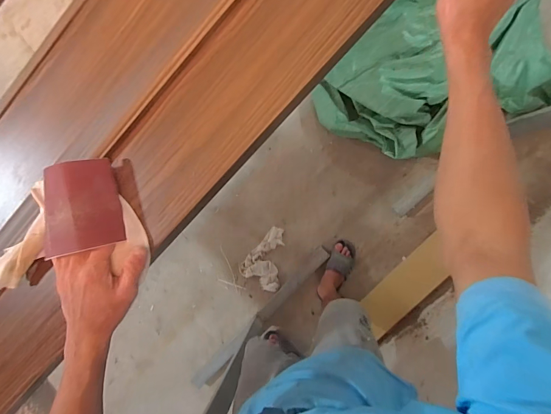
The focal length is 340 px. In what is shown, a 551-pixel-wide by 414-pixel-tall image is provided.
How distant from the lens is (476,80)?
355 millimetres

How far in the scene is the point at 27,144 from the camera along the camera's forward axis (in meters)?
0.428

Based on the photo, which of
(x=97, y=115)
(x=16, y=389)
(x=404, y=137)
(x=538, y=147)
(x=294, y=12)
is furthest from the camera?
(x=538, y=147)

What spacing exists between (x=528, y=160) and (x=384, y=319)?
81.0 centimetres

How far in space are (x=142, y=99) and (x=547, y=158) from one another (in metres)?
1.463

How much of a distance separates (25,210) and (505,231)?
543 millimetres

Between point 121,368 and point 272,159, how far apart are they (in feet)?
3.759

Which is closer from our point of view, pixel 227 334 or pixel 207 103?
pixel 207 103

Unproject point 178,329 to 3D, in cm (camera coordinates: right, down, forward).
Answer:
(-44.2, 55.9, 155.0)

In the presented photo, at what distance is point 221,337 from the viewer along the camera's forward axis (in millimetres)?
1506

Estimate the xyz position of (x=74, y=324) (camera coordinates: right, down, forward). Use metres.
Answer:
(-0.228, 0.133, 0.385)

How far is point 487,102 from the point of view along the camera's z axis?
35.1 centimetres

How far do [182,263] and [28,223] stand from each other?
42.75 inches

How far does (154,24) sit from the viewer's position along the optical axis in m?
0.395

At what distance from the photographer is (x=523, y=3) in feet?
3.866

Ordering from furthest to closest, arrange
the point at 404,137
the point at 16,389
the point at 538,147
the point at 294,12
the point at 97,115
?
the point at 538,147 > the point at 404,137 > the point at 16,389 > the point at 97,115 > the point at 294,12

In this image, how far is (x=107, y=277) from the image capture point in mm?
386

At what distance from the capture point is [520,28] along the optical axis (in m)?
1.184

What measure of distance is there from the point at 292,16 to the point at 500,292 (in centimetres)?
33.7

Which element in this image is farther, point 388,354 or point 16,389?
point 388,354

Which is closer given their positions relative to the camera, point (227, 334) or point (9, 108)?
point (9, 108)

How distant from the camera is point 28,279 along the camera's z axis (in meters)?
0.433

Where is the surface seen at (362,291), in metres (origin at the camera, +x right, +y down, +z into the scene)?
(0.357, 0.349, 1.400)
